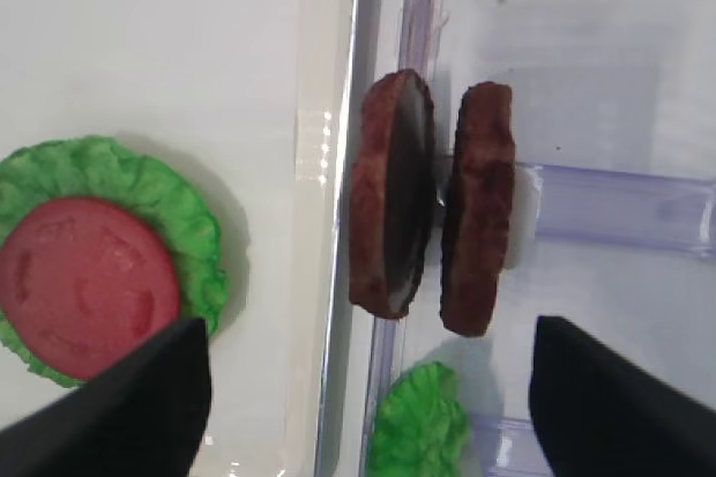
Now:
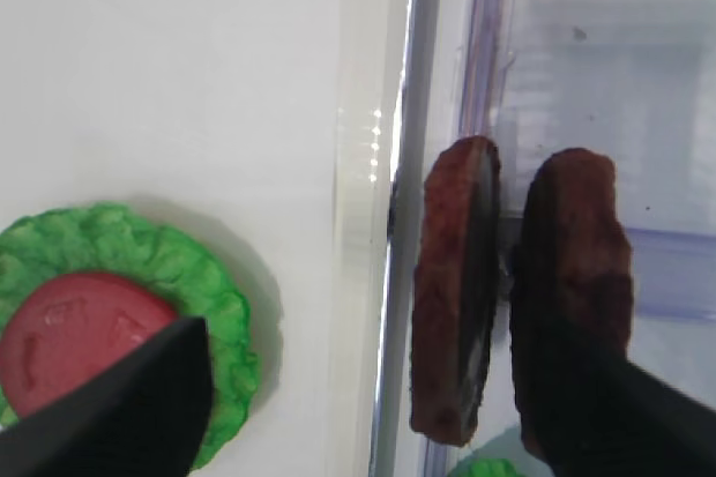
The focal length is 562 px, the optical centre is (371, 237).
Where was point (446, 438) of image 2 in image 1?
[377, 307]
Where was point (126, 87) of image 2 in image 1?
[113, 38]
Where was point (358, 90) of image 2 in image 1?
[316, 44]
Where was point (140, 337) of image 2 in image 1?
[123, 253]
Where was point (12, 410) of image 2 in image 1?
[7, 320]
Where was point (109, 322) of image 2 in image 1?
[96, 239]
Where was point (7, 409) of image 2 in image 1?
[3, 320]
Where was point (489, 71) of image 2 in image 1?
[426, 29]
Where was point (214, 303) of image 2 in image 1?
[188, 225]
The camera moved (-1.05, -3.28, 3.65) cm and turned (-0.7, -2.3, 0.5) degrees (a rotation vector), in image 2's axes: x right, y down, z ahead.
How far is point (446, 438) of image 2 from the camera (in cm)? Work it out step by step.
In image 1: (377, 307)
Lens distortion: small
Without the rotation = (377, 307) rotated by (0.7, 2.3, -0.5) degrees = (400, 300)
Disparity in y = 300 - 438 = -138 px
Pixels from centre = 300 - 237 = 63 px
Depth = (focal length * move down - pixels from centre * move ahead) / disparity = (562 * (-3.28) - 63 * 3.65) / (-138) = (-1843.36 - 229.95) / (-138) = -2073.31 / (-138) = 15.0 cm
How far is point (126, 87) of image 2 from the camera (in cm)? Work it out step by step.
In image 1: (113, 38)
Lens distortion: small
Without the rotation = (113, 38) rotated by (0.7, 2.3, -0.5) degrees = (137, 36)
Disparity in y = 36 - 87 = -51 px
Pixels from centre = 36 - 237 = -201 px
Depth = (focal length * move down - pixels from centre * move ahead) / disparity = (562 * (-3.28) - (-201) * 3.65) / (-51) = (-1843.36 - (-733.65)) / (-51) = -1109.71 / (-51) = 21.8 cm
